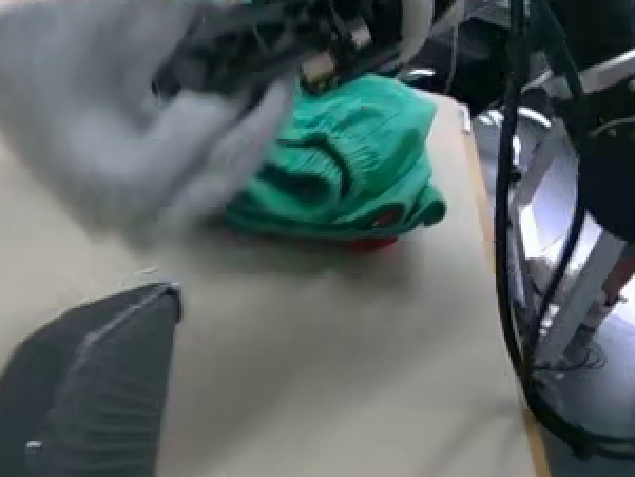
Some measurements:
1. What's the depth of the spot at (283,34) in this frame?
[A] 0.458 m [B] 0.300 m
[B]
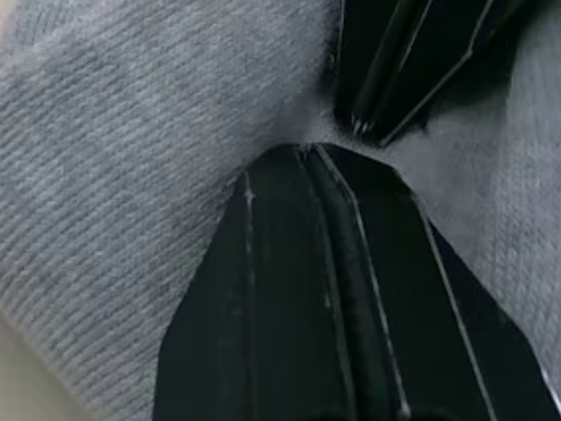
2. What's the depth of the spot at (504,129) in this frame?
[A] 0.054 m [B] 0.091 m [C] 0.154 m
[B]
